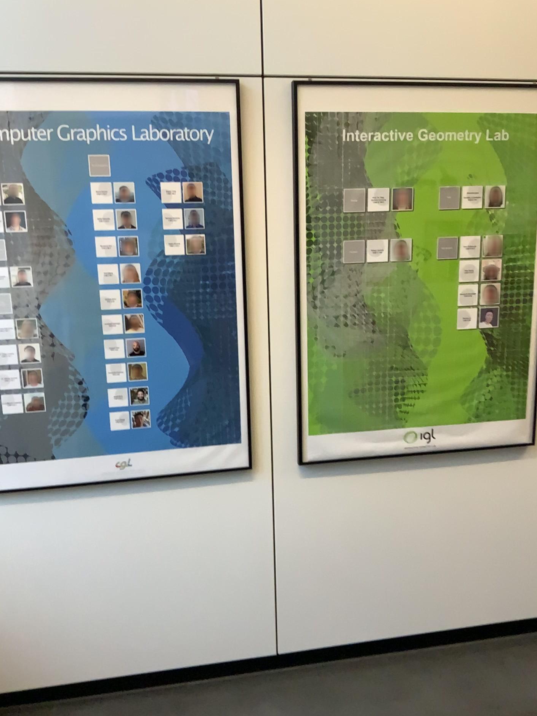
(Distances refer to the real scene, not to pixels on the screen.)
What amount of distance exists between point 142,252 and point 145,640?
141 cm

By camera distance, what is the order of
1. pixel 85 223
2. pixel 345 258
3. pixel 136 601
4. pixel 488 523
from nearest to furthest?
pixel 85 223 → pixel 345 258 → pixel 136 601 → pixel 488 523

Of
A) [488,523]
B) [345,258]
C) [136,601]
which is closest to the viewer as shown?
[345,258]

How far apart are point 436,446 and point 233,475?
761mm

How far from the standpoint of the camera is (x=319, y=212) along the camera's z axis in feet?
6.64

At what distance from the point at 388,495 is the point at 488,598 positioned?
66cm

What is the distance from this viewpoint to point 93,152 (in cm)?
187

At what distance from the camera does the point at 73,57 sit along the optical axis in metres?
1.82

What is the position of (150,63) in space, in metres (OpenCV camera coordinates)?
(-0.36, -0.91, 1.86)

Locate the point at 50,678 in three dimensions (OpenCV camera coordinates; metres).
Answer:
(-0.79, 1.16, 2.21)

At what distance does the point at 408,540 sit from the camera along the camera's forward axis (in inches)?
93.0

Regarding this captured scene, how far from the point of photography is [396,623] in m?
2.43

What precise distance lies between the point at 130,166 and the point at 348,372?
3.26ft

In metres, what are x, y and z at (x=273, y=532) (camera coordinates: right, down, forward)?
(0.02, 0.64, 2.26)

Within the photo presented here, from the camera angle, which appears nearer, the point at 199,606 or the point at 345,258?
the point at 345,258

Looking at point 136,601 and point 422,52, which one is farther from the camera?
point 136,601

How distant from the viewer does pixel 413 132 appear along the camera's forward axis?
203 cm

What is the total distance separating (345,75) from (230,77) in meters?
0.37

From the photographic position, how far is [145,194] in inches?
75.4

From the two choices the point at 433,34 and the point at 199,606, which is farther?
the point at 199,606

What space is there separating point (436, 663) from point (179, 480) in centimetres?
125

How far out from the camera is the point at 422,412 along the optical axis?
7.30 ft

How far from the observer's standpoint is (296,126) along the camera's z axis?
1969mm
